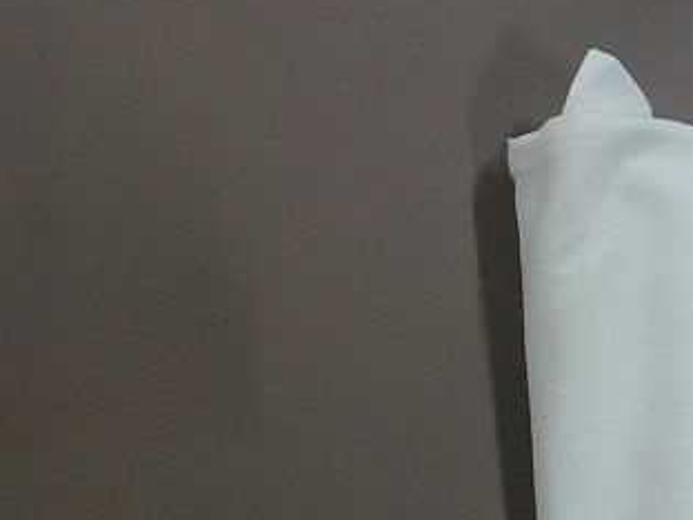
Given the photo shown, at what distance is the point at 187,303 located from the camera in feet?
0.933

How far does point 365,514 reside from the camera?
0.277 metres

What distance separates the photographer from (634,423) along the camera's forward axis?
0.956ft

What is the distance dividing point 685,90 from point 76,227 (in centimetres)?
19.1

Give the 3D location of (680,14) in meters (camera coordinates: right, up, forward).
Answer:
(0.110, 0.080, 0.329)

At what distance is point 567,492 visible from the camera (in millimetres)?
284

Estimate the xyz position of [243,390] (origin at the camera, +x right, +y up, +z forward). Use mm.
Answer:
(-27, -34, 281)

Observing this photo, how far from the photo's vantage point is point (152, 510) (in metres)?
0.270

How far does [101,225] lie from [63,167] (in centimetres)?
2.0

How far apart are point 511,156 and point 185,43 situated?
0.334 ft

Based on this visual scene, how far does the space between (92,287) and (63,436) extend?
0.128 ft

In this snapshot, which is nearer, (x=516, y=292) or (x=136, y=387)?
(x=136, y=387)

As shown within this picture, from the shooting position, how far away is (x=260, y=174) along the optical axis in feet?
0.972

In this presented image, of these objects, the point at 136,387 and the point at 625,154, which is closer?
the point at 136,387

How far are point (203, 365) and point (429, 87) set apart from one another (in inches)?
4.19

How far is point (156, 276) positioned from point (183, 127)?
0.044m

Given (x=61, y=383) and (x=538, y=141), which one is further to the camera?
(x=538, y=141)

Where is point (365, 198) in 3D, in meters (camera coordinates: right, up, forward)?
(0.005, 0.018, 0.299)

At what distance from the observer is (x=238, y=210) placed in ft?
0.960

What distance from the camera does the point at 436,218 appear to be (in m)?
0.300

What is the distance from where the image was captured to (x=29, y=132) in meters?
0.290
